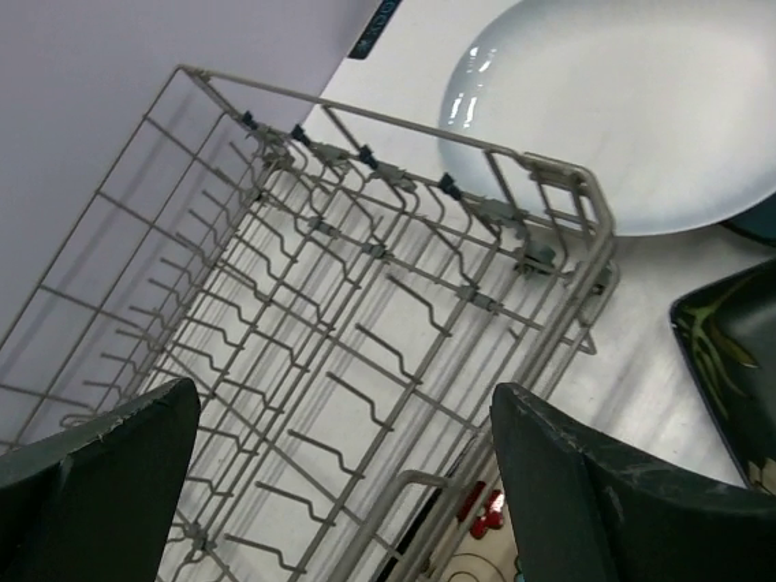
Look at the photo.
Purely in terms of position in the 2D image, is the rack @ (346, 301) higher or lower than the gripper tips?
higher
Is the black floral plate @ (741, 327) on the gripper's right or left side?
right
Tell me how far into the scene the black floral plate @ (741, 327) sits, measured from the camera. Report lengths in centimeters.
34.7
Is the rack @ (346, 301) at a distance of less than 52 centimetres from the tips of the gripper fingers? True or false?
true
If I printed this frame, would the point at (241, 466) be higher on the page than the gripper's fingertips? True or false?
false
